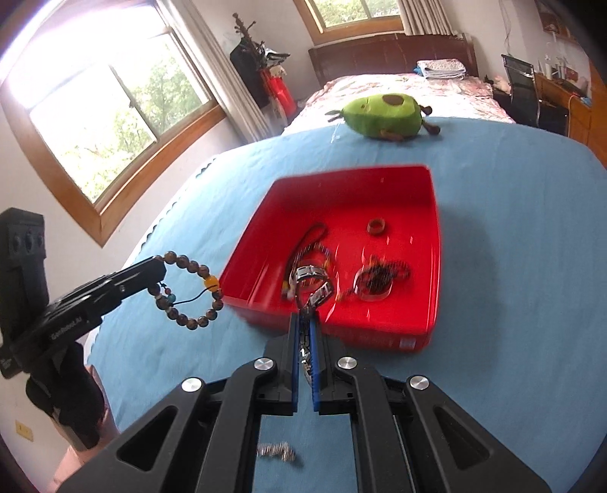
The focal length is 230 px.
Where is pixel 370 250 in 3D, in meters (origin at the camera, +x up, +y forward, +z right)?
(0.012, 0.309, 0.091)

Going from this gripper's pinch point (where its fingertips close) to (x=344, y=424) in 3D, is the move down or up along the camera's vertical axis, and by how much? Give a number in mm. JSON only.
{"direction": "down", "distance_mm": 131}

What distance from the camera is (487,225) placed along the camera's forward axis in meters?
0.25

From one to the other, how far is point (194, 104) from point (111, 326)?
186.6 centimetres

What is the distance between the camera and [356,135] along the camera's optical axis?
51.2 centimetres

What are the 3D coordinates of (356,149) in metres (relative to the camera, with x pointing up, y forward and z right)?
(0.244, 0.471, 0.119)

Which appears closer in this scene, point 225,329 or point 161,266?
point 161,266

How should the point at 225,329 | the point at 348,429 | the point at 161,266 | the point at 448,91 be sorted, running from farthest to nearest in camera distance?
the point at 448,91
the point at 225,329
the point at 348,429
the point at 161,266

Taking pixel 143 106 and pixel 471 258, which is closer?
pixel 471 258

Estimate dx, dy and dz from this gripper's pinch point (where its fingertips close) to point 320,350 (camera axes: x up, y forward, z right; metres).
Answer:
(0.000, -0.040, 0.006)

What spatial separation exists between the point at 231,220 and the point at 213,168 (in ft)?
1.33

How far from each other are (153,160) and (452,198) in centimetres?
164.5

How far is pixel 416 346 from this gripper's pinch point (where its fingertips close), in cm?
13.8

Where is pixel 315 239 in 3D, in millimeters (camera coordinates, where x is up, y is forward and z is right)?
(31, 356, 20)

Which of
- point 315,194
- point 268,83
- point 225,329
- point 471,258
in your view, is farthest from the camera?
point 268,83

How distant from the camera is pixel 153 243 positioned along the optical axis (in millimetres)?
591

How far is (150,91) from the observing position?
1.11 m

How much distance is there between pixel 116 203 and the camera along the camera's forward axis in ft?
3.43

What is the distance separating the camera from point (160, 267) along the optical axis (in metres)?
0.16

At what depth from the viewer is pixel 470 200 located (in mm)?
284

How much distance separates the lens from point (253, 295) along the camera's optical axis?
13.19 inches

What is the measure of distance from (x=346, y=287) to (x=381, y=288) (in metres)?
0.05

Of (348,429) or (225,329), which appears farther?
(225,329)

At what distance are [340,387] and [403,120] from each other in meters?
0.51

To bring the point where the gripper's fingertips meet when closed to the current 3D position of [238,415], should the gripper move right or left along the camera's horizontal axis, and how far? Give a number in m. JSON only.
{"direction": "left", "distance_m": 0.019}

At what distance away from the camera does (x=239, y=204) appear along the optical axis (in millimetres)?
511

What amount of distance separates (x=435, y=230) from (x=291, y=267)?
0.20m
